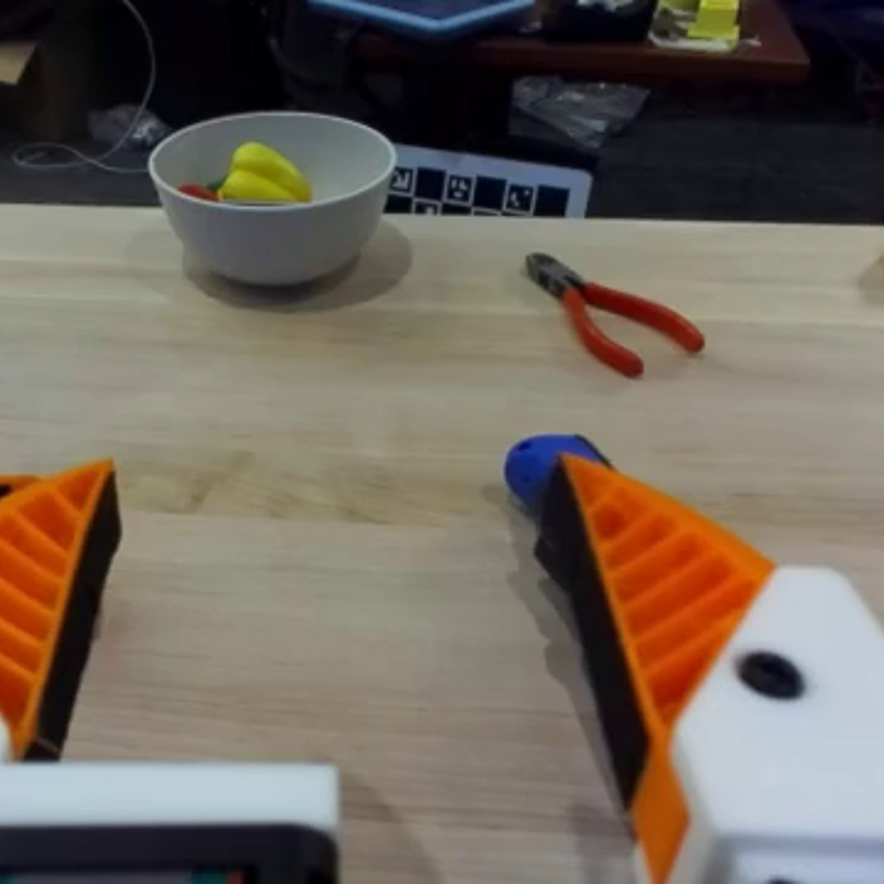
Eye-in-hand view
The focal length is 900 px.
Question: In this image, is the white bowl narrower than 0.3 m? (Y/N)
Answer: Y

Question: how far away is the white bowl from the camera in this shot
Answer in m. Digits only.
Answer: 0.515

